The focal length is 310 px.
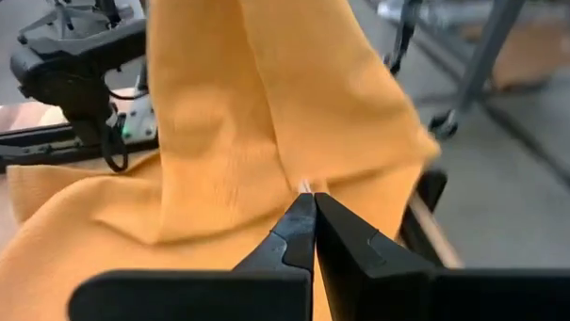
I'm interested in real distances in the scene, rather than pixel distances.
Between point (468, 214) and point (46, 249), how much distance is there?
1349 mm

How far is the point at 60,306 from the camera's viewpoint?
0.30 m

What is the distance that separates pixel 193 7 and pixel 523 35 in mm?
1673

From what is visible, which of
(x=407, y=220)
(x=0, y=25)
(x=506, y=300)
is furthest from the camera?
(x=0, y=25)

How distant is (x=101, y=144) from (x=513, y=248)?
134.5 cm

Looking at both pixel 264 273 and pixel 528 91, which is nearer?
pixel 264 273

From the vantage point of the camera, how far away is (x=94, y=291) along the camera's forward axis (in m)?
0.03

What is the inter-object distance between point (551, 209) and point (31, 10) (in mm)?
4316

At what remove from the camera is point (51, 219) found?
1.064 ft

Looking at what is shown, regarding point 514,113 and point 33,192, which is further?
point 514,113

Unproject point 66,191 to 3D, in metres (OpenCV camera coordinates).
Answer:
(-0.246, 0.035, 0.339)

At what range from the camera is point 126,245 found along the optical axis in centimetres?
33.9

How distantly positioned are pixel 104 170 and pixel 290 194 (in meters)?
0.28

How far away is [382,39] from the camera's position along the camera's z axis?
2.28 m

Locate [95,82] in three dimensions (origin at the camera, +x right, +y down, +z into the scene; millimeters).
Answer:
(-234, -97, 371)

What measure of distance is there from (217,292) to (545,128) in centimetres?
201.7

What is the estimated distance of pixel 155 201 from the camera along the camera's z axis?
373mm

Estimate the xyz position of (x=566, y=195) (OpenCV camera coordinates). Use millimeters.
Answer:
(1169, 145, 1266)

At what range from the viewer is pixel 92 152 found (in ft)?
1.43

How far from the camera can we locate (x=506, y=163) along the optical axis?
1398 mm

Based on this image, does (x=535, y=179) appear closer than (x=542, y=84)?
Yes

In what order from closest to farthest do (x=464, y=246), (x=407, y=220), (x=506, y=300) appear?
(x=506, y=300)
(x=407, y=220)
(x=464, y=246)

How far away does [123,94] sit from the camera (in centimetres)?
51.4
